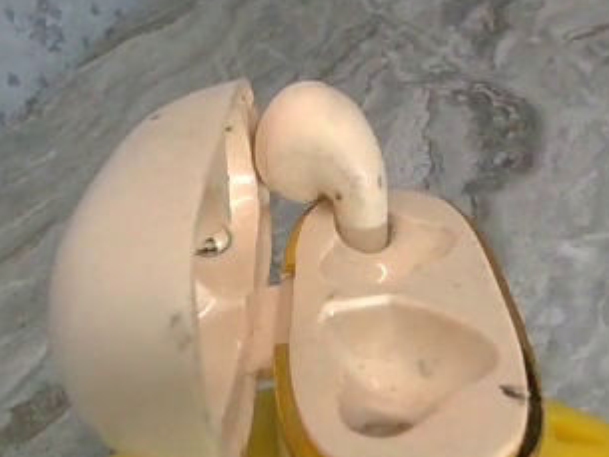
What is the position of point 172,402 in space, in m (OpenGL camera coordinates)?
(-0.011, -0.014, -0.069)

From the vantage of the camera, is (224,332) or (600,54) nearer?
(224,332)

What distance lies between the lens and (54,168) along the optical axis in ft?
1.898

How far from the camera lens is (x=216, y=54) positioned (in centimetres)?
64.9

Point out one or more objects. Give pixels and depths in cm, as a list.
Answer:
- charging case [402, 372]: 7.5 cm

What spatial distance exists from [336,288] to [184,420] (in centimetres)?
2.0

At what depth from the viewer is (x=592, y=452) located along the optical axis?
0.079 m

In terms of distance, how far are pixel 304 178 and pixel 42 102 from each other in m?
0.611

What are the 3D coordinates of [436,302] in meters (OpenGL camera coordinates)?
(0.013, -0.007, -0.077)

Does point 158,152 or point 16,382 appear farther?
point 16,382

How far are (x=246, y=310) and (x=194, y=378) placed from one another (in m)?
0.012

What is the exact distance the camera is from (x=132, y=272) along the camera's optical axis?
0.069 m

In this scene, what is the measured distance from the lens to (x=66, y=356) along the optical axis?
0.232 feet

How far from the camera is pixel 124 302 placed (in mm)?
68

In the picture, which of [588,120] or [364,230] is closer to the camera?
[364,230]

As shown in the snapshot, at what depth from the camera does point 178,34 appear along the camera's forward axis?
69.0 cm

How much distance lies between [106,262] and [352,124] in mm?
30

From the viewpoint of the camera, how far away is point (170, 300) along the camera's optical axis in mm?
67
